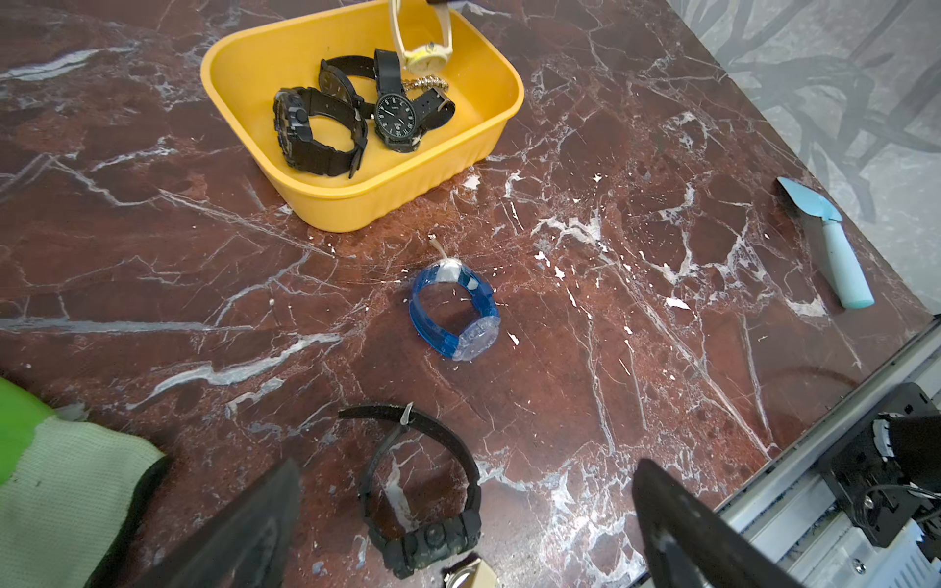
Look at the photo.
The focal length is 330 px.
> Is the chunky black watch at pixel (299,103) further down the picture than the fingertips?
No.
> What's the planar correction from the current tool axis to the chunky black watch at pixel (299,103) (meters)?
Move 0.130m to the left and 0.095m up.
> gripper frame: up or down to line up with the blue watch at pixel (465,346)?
Move the gripper down.
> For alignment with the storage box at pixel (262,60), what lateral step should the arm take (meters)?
Around 0.169m to the left.
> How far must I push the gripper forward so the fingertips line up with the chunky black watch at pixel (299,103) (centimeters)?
About 22.6cm.
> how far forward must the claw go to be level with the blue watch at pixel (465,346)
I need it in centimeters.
It's 13.0cm.
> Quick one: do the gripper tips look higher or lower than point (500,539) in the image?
The gripper tips are higher in the image.
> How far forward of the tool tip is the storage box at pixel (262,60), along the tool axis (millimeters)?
Something like 260mm.
